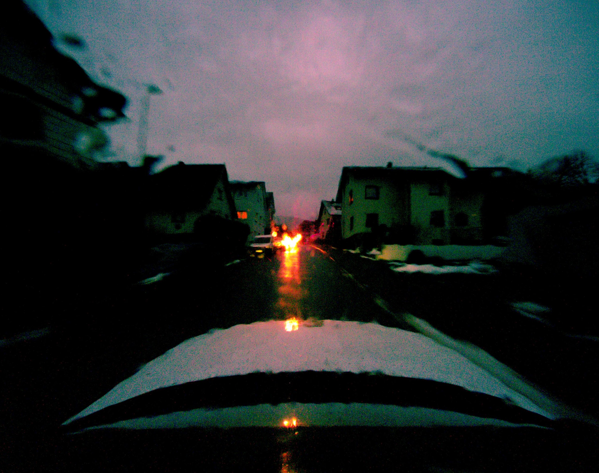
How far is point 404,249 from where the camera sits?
13145mm

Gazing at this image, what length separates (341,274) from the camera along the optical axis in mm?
8856

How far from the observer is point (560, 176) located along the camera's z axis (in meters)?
55.1

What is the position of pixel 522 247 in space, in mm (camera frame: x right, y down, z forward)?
(9031, 490, 9244)

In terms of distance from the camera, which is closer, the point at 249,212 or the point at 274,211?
the point at 249,212

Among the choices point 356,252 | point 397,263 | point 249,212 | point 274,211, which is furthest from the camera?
point 274,211

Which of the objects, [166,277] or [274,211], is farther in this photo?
[274,211]

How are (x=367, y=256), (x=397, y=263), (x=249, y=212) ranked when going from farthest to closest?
(x=249, y=212), (x=367, y=256), (x=397, y=263)

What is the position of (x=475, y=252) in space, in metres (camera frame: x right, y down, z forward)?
(10.39, 1.01, 13.54)

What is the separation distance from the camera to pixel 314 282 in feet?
24.6

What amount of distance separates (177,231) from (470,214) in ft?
88.0

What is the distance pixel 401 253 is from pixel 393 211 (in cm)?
922

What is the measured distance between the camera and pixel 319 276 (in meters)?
8.54

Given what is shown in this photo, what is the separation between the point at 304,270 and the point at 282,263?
320 cm

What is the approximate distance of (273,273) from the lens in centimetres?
956

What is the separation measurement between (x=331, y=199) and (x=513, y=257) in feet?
160

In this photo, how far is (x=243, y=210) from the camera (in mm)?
31333

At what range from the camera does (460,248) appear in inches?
530

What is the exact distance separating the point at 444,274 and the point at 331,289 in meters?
4.48

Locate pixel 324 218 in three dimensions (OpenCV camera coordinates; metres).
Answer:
(5.26, -4.29, 56.88)

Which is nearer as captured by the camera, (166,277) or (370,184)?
(166,277)

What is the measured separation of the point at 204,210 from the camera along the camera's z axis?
61.8ft

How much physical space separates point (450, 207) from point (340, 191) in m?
13.5
